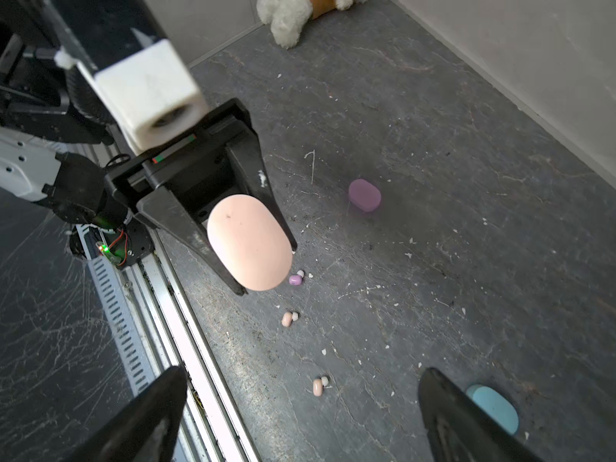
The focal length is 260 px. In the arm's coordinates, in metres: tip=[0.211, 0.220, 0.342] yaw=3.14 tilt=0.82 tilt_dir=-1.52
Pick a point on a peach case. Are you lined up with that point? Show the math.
Peach case: at (249, 242)
Spot straight below the gripper: (320, 345)
Offset right in the image ~ -0.039 m
Offset up in the image ~ 0.063 m
Image right, in the arm's axes = (cos(yaw), sin(yaw)) = (cos(3.14), sin(3.14)) = (-1.000, 0.002)
Image up, in the arm's axes = (-sin(yaw), cos(yaw)) = (-0.002, -1.000)
Move = offset right * image right + offset up * image up = -0.039 * (-1.000, 0.002) + 0.063 * (-0.002, -1.000) = (0.039, -0.063) m
Goal = tip + move = (0.211, 0.220) + (0.039, -0.063) = (0.250, 0.157) m
Distance to move = sqrt(0.039**2 + (-0.063)**2) = 0.074 m
Lined up (within 0.02 m)? 0.074 >= 0.02, so no
